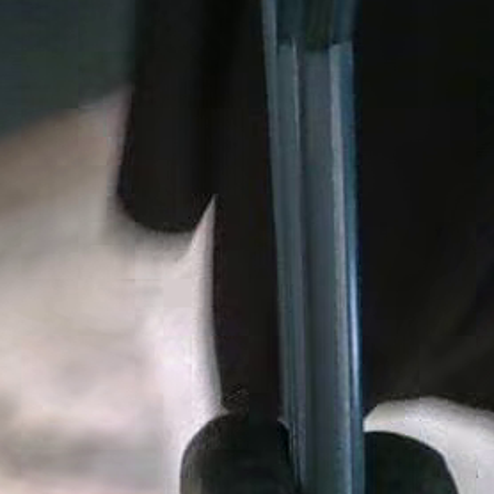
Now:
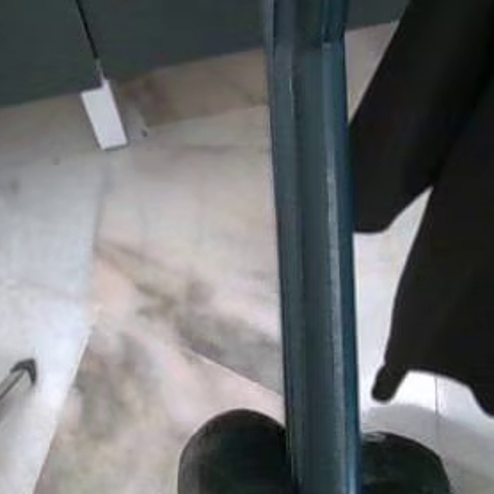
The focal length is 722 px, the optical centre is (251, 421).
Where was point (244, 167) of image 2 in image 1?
[21, 272]
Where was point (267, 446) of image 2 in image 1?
on the gripper
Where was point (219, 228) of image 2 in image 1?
[10, 337]
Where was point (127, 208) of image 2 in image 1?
out of view
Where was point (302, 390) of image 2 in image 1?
moved
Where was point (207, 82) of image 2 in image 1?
out of view
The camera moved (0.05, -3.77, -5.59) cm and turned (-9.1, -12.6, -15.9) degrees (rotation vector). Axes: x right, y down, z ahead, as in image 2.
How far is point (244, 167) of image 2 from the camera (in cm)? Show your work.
In image 1: (21, 272)
Lens distortion: small
With the camera's turn undone = (21, 272) rotated by (9.1, 12.6, 15.9) degrees = (243, 119)
Shift in y = 119 − 167 = -48 px
Pixels from centre = 119 − 421 = -302 px
Depth = (focal length × move down − pixels from centre × move ahead) / shift = (722 × (-3.77) − (-302) × (-5.59)) / (-48) = (-2721.94 − 1688.18) / (-48) = -4410.12 / (-48) = 91.9 cm
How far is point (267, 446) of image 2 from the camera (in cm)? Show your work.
In image 1: it moves with the camera, so can't triangulate
Estimated depth ≈ 8.2 cm
